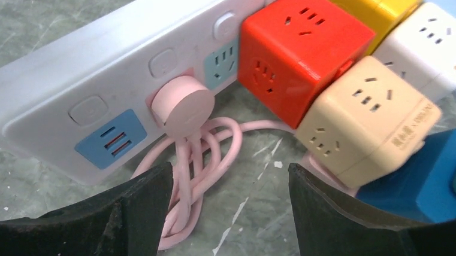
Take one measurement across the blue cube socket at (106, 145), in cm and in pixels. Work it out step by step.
Actual size ≈ 3.3 cm
Opposite edges: (87, 159), (139, 122)
Size in the image = √((139 - 87)² + (159 - 122)²) = 64 px
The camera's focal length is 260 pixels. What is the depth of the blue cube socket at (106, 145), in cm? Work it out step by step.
Distance = focal length · actual size / size in the image = 260 · 3.3 / 64 = 13.4 cm
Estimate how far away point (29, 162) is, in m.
0.199
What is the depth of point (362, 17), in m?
0.182
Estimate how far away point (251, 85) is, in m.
0.189
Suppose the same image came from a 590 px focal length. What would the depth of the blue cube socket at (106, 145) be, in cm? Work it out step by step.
Distance = focal length · actual size / size in the image = 590 · 3.3 / 64 = 30.4 cm
